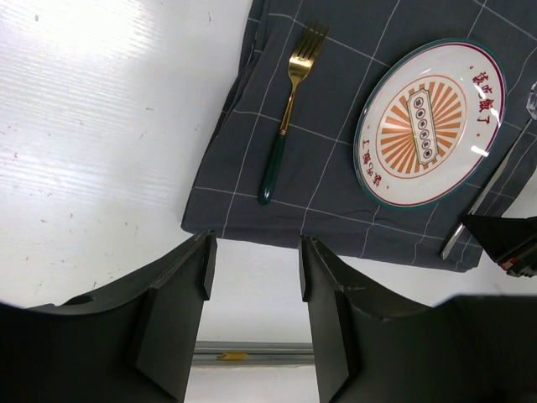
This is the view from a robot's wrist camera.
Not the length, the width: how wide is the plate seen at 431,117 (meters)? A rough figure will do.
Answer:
~0.20 m
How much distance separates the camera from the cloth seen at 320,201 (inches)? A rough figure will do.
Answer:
~16 in
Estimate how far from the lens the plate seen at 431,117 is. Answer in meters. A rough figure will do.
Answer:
~0.39 m
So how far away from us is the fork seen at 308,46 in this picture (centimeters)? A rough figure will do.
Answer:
~31 cm
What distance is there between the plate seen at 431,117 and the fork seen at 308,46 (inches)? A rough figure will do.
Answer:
~7 in
